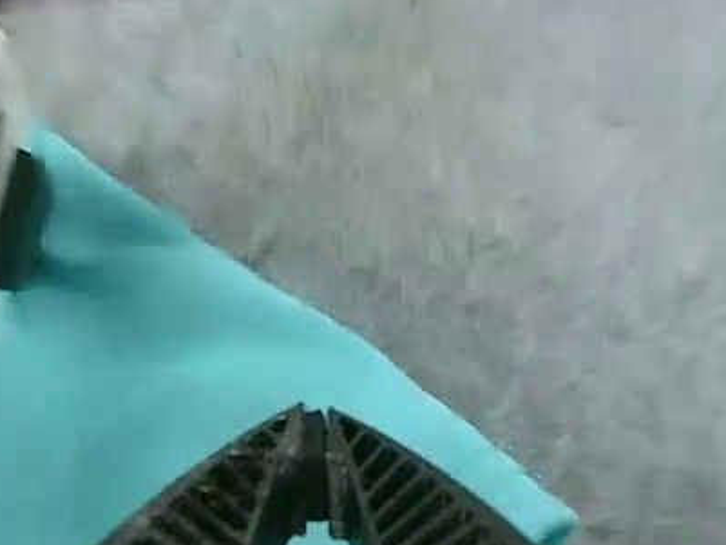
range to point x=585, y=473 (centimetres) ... 19.5
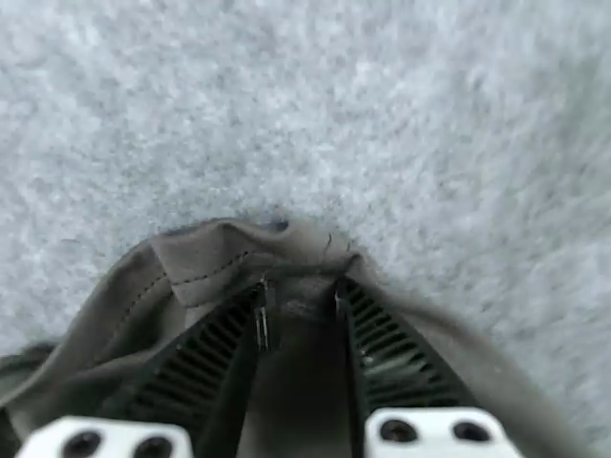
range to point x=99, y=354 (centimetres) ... 12.9
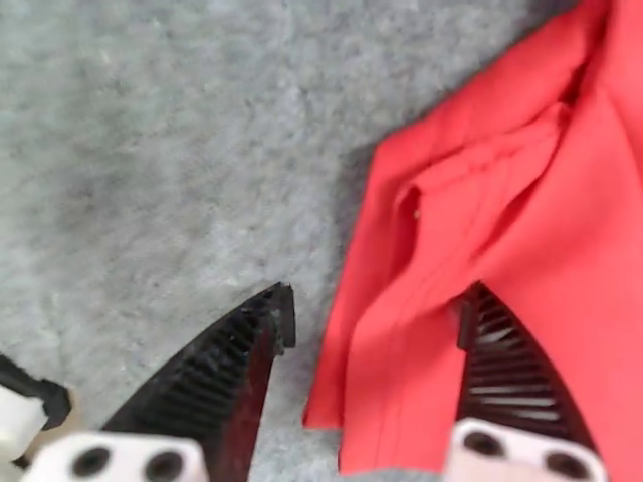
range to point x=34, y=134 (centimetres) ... 10.5
